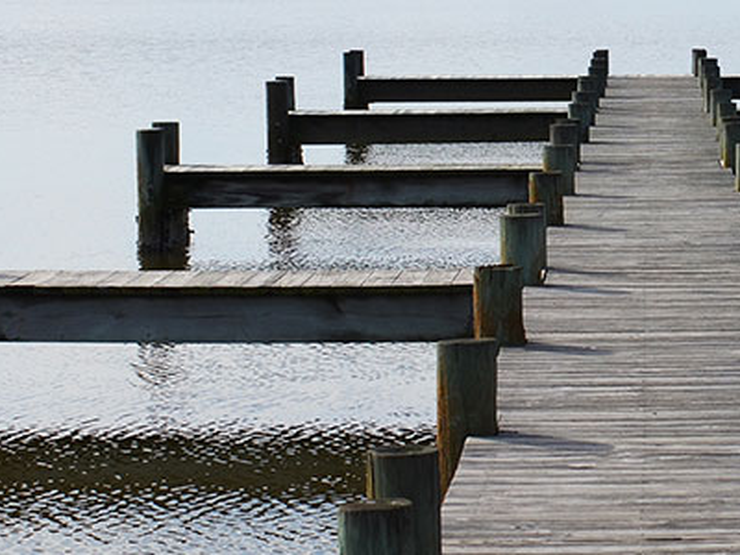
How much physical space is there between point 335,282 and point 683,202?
4.17m

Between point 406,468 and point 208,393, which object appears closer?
point 406,468

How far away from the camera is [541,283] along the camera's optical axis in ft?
41.1

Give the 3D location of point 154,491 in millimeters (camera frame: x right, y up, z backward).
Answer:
(-894, -888, -11700)

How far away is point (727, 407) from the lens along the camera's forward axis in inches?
383

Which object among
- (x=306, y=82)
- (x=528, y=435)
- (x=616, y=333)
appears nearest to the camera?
(x=528, y=435)

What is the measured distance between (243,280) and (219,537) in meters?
1.89

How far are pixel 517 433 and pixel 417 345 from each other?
6.23 m

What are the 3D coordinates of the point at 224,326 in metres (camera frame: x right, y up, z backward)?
(-0.64, -0.22, -12.37)

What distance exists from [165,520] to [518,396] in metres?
1.87

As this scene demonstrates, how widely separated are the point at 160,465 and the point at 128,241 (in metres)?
9.76

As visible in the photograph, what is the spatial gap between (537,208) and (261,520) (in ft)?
8.72

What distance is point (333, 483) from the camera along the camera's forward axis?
11773 mm

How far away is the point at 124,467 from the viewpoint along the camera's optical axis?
12.3 metres

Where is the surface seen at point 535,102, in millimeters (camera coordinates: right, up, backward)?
(1819, 1923, -30712)

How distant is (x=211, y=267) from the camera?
65.3 ft

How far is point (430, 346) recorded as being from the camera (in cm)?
1550

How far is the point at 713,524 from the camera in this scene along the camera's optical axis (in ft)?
26.6

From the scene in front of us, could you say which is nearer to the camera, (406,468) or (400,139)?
(406,468)

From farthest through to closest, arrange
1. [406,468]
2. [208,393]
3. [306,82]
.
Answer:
[306,82] > [208,393] > [406,468]

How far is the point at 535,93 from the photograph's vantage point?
2857 centimetres

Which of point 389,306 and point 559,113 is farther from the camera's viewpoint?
point 559,113

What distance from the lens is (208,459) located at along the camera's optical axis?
40.6ft
